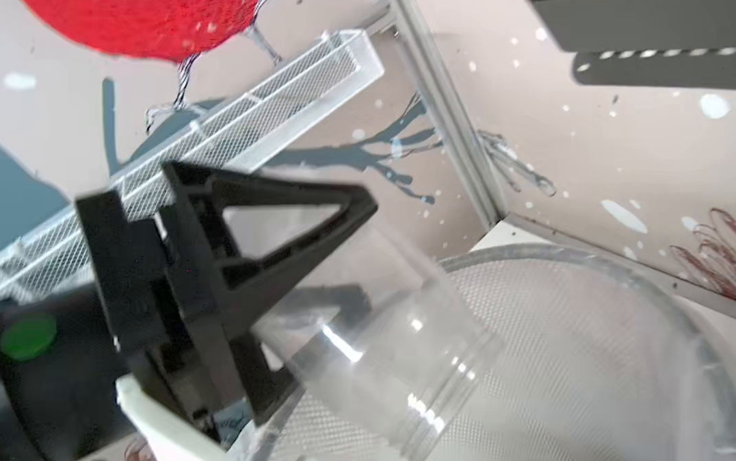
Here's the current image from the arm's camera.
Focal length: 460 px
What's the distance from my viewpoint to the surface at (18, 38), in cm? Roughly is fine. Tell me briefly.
53 cm or so.
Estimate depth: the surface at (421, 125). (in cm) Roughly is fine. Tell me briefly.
Roughly 73 cm from the viewpoint.
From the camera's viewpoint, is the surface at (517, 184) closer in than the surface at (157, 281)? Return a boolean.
false
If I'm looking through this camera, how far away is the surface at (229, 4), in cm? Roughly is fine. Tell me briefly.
About 59 cm from the camera.
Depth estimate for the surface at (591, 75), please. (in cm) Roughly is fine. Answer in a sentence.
I'd estimate 26 cm.
